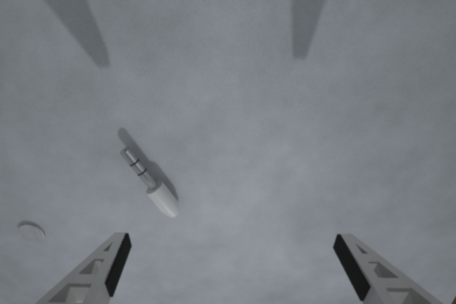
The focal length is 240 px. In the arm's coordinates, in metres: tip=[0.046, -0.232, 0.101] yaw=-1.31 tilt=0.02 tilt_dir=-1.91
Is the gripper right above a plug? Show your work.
Plug: pixel (154, 186)
Where the gripper would land: (224, 171)
Offset right in the image ≈ -0.043 m
Offset up in the image ≈ -0.005 m
Image right, in the arm's axes = (cos(yaw), sin(yaw)) = (cos(-1.31), sin(-1.31)) = (0.258, -0.966)
Image up, in the arm's axes = (-sin(yaw), cos(yaw)) = (0.966, 0.258)
Move = offset right × image right + offset up × image up = -0.043 × (0.258, -0.966) + (-0.005) × (0.966, 0.258) = (-0.016, 0.040) m
Goal = tip + move = (0.046, -0.232) + (-0.016, 0.040) = (0.030, -0.192) m
Length of the move = √((-0.016)² + 0.040²) = 0.043 m
Lined up (within 0.02 m)? 0.043 ≥ 0.02, so no
